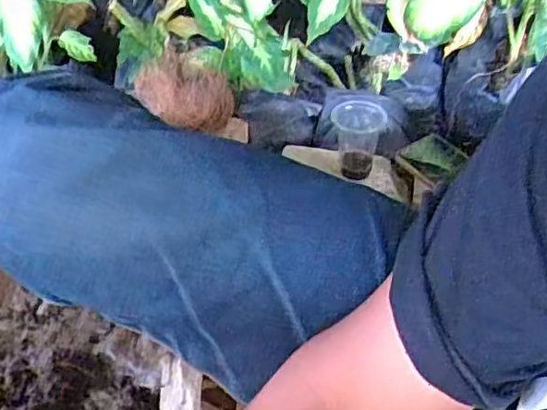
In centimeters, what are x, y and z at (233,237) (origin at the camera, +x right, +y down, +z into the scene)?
(-2.5, 2.0, 38.3)

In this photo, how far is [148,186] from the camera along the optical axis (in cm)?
37.6

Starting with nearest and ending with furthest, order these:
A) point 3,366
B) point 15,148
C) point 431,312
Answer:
1. point 431,312
2. point 15,148
3. point 3,366

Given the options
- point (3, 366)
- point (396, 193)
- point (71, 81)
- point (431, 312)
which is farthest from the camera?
point (396, 193)

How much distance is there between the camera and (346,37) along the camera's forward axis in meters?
1.105

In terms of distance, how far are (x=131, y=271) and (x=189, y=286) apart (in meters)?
0.036

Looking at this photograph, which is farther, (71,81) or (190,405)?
(190,405)

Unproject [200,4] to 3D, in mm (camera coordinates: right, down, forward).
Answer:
(-108, -298, 918)

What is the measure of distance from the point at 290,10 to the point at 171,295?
0.621 m

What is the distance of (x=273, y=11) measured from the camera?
893mm

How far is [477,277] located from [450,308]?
2.0cm

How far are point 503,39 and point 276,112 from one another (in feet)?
1.351

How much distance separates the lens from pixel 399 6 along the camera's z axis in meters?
0.867

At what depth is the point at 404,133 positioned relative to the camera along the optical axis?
98.3 cm

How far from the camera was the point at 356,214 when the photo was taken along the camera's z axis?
413 millimetres

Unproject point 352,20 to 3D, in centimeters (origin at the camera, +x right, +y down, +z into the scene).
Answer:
(13.8, -32.1, 106.4)

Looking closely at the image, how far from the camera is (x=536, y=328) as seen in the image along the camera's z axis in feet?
0.913

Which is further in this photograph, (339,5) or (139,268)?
(339,5)

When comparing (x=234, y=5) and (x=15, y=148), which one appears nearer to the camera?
(x=15, y=148)

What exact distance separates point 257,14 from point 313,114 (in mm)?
175

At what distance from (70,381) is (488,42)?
80.4cm

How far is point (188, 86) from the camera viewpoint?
33.00 inches

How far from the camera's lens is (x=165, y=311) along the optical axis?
0.396 metres
